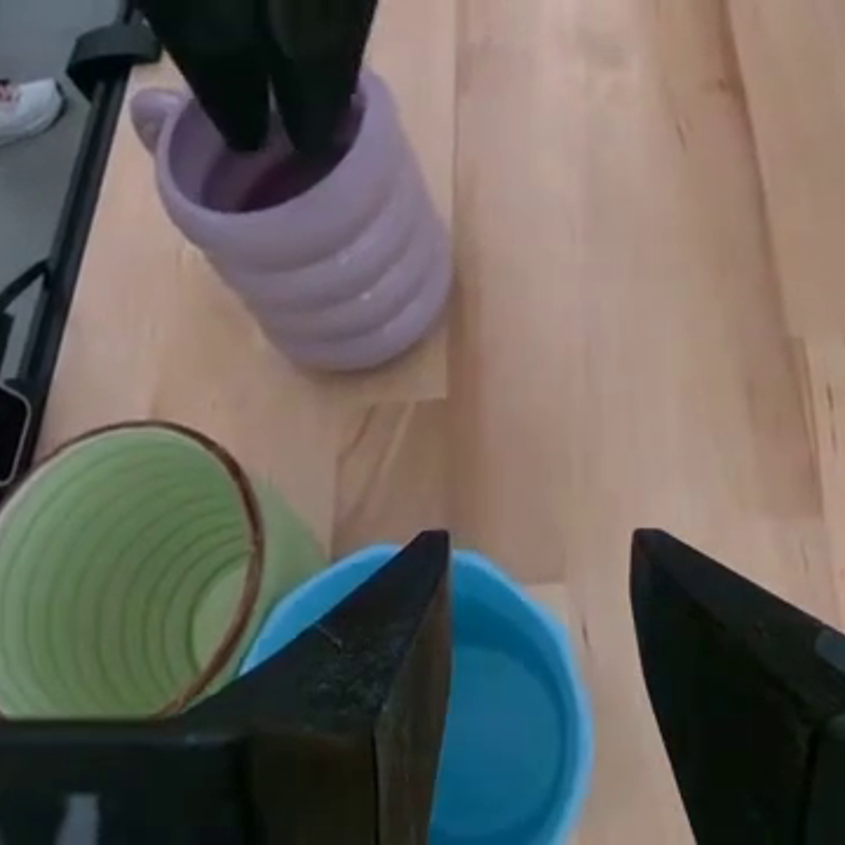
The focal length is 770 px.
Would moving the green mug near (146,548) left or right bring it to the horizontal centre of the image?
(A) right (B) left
A
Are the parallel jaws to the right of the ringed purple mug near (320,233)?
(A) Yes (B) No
A
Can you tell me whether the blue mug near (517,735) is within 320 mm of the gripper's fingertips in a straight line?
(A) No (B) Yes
B
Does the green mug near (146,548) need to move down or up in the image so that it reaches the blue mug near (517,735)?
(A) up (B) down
B
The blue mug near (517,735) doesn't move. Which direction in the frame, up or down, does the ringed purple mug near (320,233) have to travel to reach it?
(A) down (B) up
A
